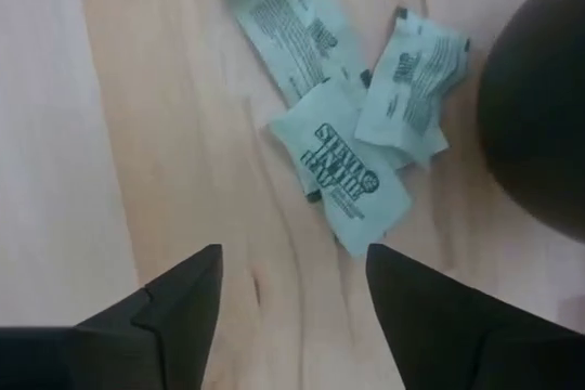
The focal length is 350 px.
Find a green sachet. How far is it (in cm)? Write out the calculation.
Pixel: (365, 196)
Edge pixels: (303, 98), (385, 230)
Span in the image = √((385 − 303)² + (230 − 98)²) = 155 px
Actual span ≈ 6.1 cm
Distance = focal length × actual span ÷ span in the image = 350 × 6.1 ÷ 155 = 13.8 cm
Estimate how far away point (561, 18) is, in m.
0.095
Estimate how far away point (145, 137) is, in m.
0.132
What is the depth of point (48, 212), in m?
0.130
